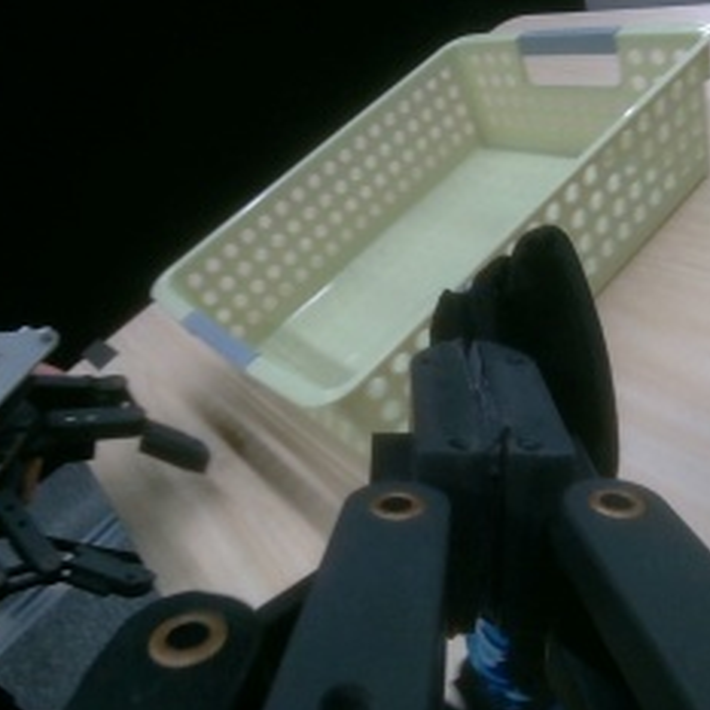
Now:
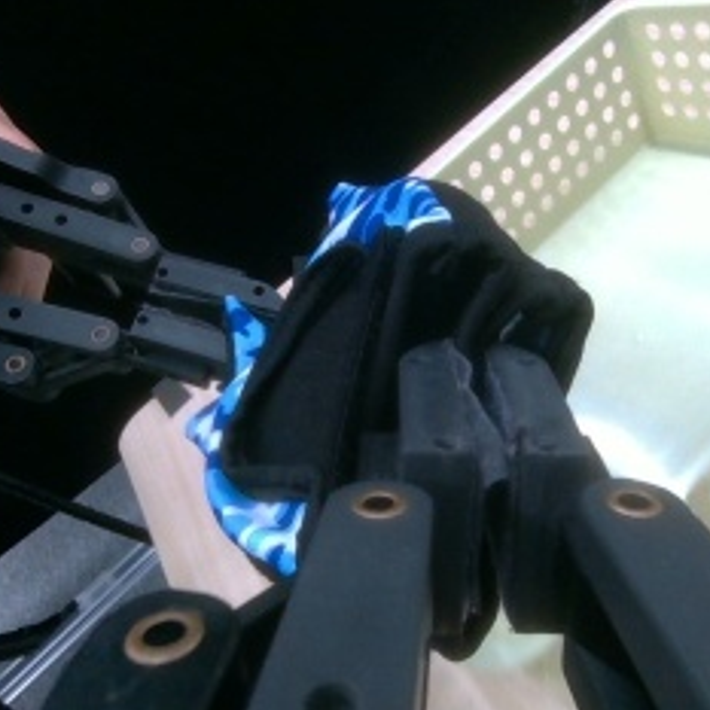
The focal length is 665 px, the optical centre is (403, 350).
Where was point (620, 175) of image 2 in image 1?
[460, 167]
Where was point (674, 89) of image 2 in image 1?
[494, 103]
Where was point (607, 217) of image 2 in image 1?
[449, 196]
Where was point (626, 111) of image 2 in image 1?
[462, 119]
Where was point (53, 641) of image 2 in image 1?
out of view
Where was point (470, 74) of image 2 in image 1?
hidden
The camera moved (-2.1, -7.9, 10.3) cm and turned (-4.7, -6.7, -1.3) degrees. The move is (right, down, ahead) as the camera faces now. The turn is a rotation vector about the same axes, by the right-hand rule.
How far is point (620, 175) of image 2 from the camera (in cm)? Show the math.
Match in image 1: (460, 167)
Lens distortion: small
With the camera's turn undone = (460, 167) rotated by (4.7, 6.7, 1.3) degrees = (547, 105)
Shift in x = 547 - 620 = -73 px
Pixels from centre = 547 - 403 = 144 px
Depth = (focal length × move right - pixels from centre × move ahead) / shift = (665 × (-2.1) - 144 × 10.3) / (-73) = (-1396.5 - 1483.2) / (-73) = -2879.7 / (-73) = 39.4 cm
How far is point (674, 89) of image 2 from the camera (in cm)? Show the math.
Match in image 1: (494, 103)
Lens distortion: small
With the camera's turn undone = (494, 103) rotated by (4.7, 6.7, 1.3) degrees = (586, 35)
Shift in x = 586 - 674 = -88 px
Pixels from centre = 586 - 403 = 183 px
Depth = (focal length × move right - pixels from centre × move ahead) / shift = (665 × (-2.1) - 183 × 10.3) / (-88) = (-1396.5 - 1884.9) / (-88) = -3281.4 / (-88) = 37.3 cm
